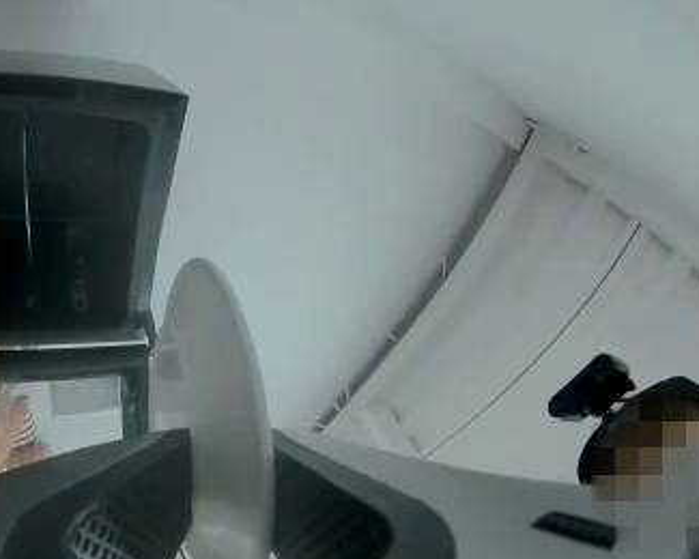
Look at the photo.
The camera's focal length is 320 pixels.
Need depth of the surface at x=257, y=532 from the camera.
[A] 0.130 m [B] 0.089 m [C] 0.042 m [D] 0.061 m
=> B
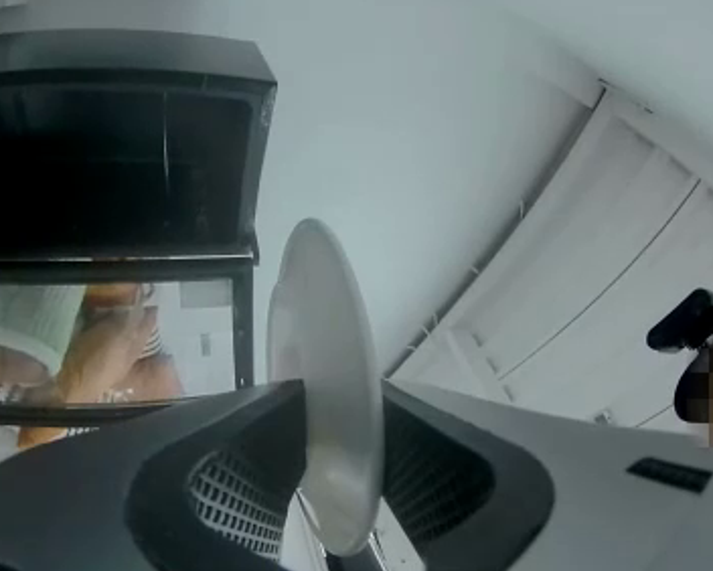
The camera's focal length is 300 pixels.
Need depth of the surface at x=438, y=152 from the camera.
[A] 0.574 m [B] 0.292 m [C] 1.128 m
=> C
